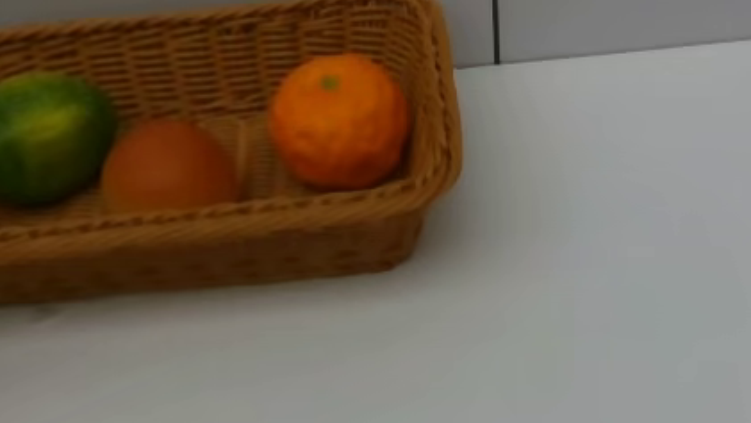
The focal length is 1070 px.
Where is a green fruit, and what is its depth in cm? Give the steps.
Location: (38, 134)
Edges: (36, 72), (36, 204)
Apparent size = 204 - 72 = 132 px
Physical size ≈ 7.1 cm
Distance from the camera = focal length · physical size / apparent size = 1070 · 7.1 / 132 = 57.6 cm
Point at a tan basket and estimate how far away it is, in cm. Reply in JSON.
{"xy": [207, 68], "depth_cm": 65.8}
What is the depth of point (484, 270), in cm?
57.0
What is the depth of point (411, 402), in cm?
50.8
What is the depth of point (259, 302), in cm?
56.6
